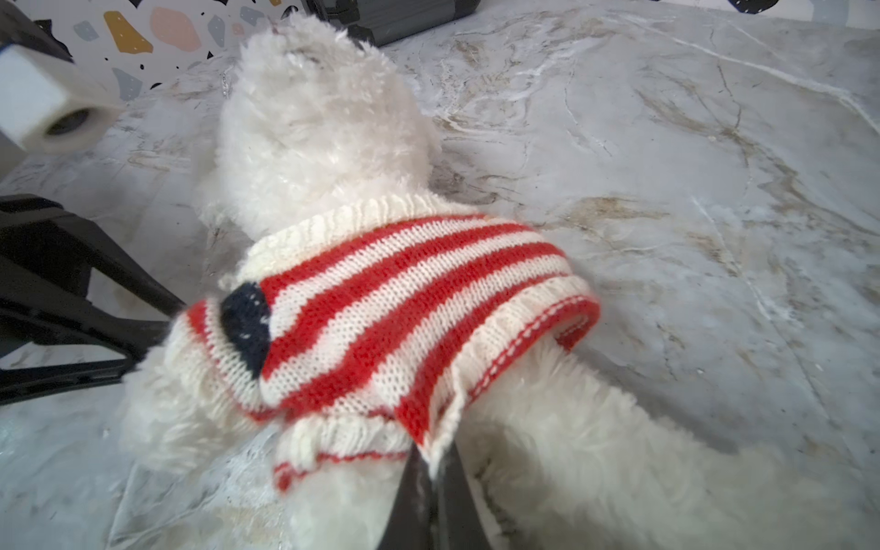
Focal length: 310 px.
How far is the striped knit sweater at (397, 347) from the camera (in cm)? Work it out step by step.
Real size ≈ 8.8 cm
Edges: (289, 228), (460, 417)
Size in pixels = sqrt((460 - 289)^2 + (417 - 228)^2) = 255 px
Depth = focal length * real size / size in pixels = 310 * 8.8 / 255 = 10.7 cm
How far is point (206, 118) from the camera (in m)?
0.381
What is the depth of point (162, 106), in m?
0.419
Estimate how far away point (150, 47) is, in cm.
48.3
